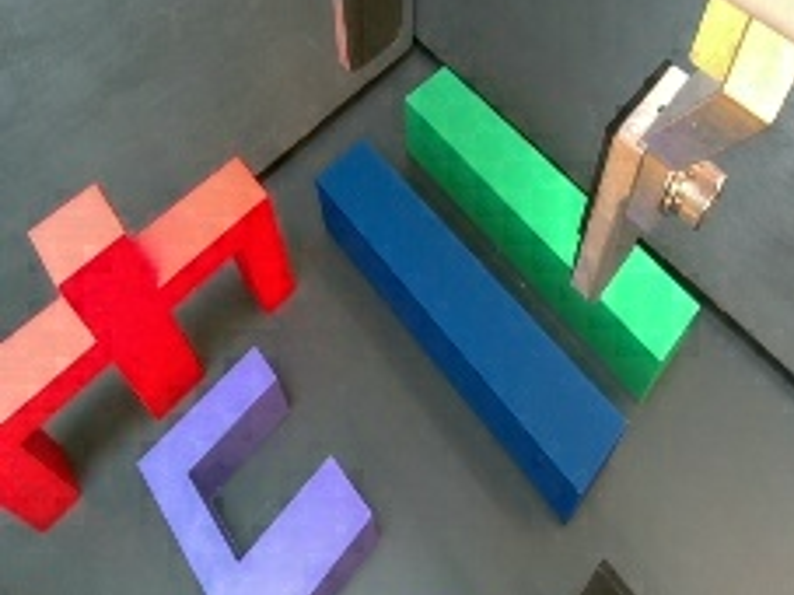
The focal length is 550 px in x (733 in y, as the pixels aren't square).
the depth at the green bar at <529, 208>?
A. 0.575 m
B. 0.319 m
B
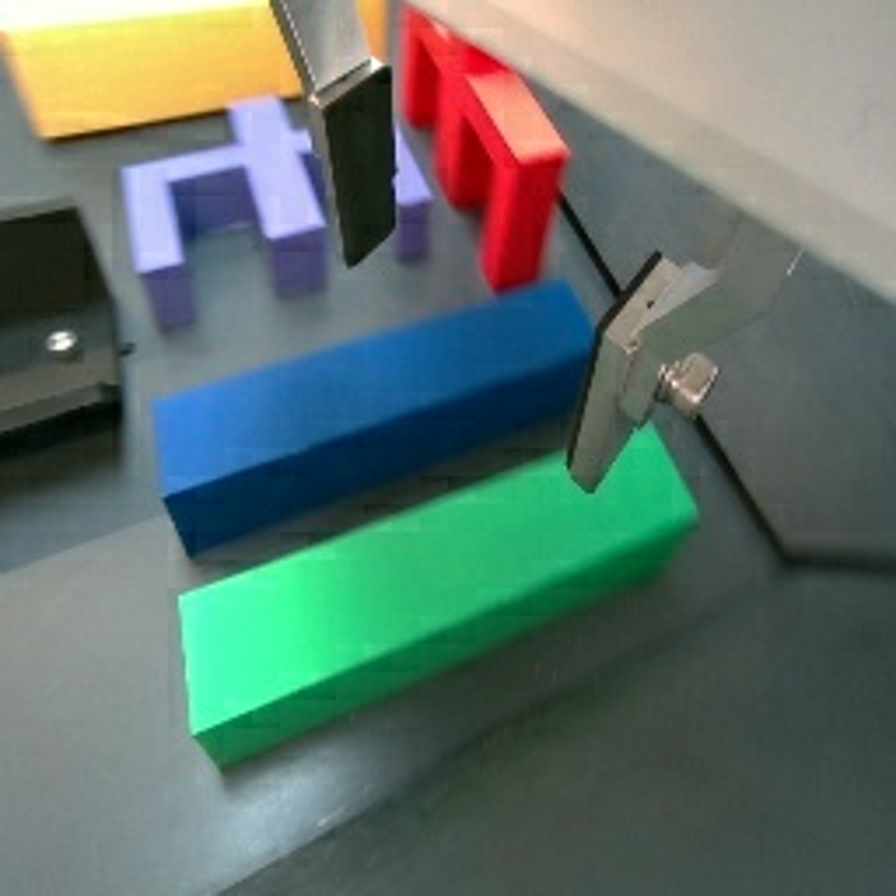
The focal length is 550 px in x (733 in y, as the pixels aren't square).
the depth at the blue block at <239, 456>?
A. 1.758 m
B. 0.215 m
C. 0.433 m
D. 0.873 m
B
